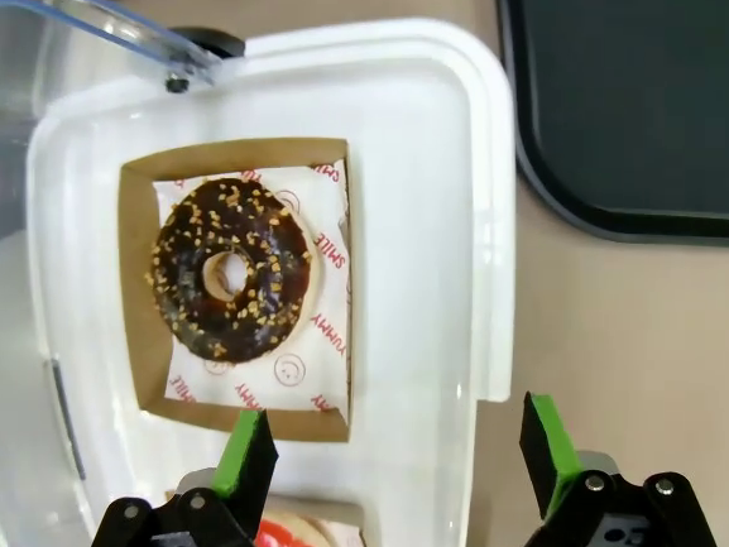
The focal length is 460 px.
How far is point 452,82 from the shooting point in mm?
210

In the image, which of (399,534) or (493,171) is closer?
(493,171)

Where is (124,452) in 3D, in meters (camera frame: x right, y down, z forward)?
(-0.176, 0.132, 0.287)

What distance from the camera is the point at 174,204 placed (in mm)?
246

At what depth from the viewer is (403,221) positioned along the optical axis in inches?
9.11

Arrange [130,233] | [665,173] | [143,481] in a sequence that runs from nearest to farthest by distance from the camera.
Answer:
[665,173]
[130,233]
[143,481]

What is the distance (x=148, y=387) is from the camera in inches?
9.63

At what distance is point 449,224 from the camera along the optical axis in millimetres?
226

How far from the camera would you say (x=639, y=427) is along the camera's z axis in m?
0.22

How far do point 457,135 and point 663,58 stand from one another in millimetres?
131

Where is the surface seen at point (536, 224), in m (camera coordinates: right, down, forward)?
(0.088, -0.025, 0.222)

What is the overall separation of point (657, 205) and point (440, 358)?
14.4 cm

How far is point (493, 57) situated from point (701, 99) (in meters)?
0.13

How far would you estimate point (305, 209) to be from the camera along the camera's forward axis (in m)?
0.24

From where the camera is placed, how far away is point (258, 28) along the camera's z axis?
239 millimetres

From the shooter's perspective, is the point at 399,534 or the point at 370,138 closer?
the point at 370,138

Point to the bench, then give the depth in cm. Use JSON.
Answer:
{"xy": [614, 346], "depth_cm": 22.0}

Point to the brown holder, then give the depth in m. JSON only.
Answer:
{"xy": [135, 283], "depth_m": 0.239}

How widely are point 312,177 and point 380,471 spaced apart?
0.560ft
